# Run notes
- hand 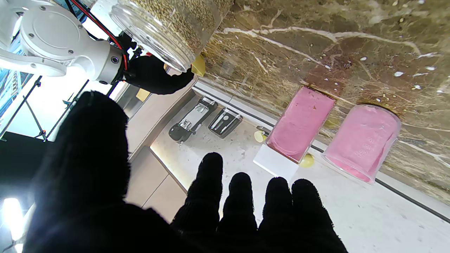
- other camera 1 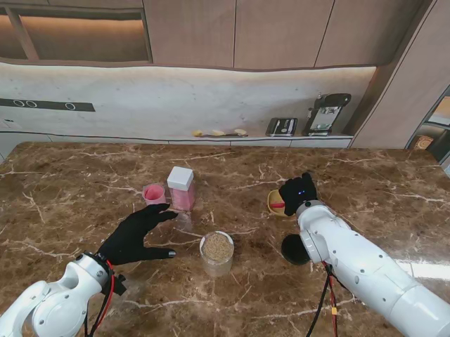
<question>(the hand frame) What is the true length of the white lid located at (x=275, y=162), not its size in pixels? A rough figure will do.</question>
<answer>around 6 cm</answer>
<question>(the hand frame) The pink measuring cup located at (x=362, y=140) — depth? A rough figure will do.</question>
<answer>About 21 cm.</answer>
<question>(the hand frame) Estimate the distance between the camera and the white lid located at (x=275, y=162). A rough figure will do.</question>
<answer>About 26 cm.</answer>
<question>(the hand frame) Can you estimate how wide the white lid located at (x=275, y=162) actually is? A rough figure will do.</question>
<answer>About 3 cm.</answer>
